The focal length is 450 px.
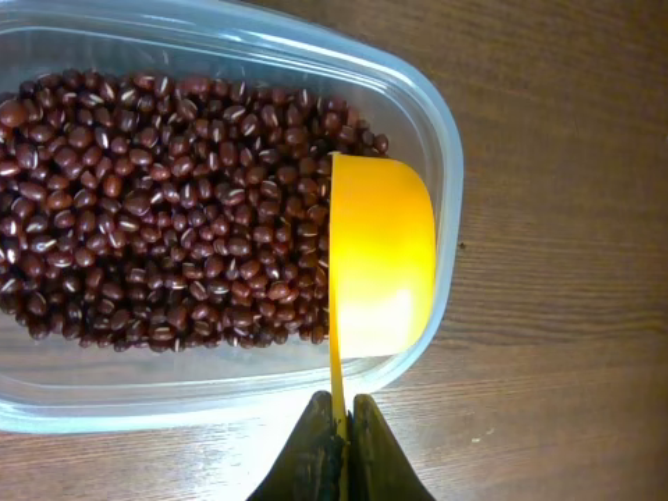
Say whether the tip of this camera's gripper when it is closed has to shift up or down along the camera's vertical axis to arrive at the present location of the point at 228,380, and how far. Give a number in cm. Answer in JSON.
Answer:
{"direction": "down", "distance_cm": 2.8}

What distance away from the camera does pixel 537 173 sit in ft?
0.87

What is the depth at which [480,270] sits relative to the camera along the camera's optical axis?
0.26m

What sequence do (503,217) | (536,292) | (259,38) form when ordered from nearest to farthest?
(259,38) → (503,217) → (536,292)

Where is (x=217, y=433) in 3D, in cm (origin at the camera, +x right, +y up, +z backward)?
(-5.6, -8.9, -22.0)

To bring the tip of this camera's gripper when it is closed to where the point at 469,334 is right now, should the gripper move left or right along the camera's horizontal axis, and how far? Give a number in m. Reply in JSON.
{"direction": "right", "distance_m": 0.078}

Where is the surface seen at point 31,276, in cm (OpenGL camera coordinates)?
(-9.7, -0.8, -14.7)

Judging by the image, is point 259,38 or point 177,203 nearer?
point 259,38

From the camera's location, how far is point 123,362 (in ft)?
0.65

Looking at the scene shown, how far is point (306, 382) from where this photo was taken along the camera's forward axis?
23.1cm

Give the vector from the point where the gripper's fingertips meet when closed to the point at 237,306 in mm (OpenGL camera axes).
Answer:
(-37, 15, -65)

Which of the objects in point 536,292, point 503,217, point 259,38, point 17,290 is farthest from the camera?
point 536,292

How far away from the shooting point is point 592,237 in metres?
0.29

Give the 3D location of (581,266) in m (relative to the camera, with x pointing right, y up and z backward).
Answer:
(0.163, -0.011, -0.291)

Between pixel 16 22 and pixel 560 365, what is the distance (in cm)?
32.8

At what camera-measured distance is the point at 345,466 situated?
0.253ft

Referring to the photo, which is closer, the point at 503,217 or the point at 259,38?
the point at 259,38

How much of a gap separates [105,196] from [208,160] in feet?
0.12

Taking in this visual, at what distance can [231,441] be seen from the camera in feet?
0.73

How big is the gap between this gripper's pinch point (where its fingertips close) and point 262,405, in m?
0.14

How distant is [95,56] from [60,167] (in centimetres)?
3.8

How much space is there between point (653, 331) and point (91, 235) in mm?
379

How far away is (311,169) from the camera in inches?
6.20

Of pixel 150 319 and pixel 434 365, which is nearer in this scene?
pixel 150 319

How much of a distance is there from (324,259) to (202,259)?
0.04 m

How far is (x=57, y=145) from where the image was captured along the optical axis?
145mm

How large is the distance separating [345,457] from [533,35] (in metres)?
0.25
